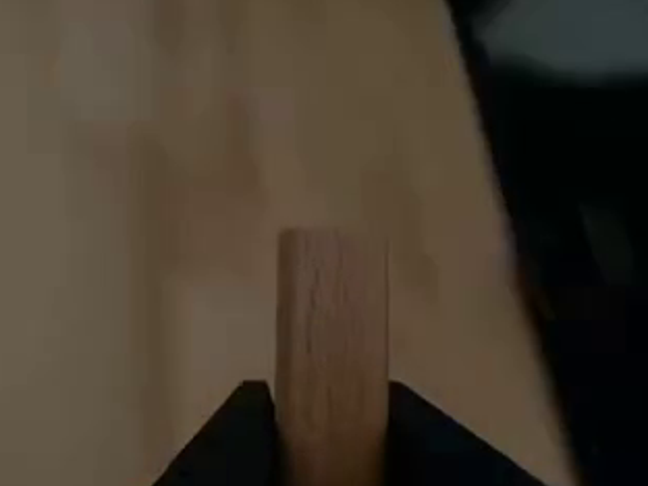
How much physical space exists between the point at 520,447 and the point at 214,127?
212mm

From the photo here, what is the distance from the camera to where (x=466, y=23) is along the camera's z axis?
0.455 meters

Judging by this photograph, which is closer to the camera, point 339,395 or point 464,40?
point 339,395

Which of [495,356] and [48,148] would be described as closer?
[48,148]

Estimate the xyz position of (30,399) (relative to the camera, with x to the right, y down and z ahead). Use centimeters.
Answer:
(-10.6, 5.6, 23.0)

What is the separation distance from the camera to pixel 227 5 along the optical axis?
1.193ft

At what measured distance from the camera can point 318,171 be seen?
0.342 metres

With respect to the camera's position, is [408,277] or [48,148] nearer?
[48,148]

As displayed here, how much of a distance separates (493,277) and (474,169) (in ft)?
0.222

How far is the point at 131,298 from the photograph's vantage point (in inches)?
10.48

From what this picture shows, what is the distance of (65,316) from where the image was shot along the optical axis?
0.819ft

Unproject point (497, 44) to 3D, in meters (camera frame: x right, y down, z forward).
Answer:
(0.112, -0.129, 0.463)

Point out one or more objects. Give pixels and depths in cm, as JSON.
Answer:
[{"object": "plain brown wood block", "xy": [331, 337], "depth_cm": 8.7}]

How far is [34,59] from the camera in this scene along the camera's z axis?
0.964 feet

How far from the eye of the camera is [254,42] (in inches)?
14.19

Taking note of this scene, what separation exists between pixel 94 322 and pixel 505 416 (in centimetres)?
20.0

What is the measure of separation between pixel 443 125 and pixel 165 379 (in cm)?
22.9

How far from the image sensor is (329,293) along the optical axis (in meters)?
0.088
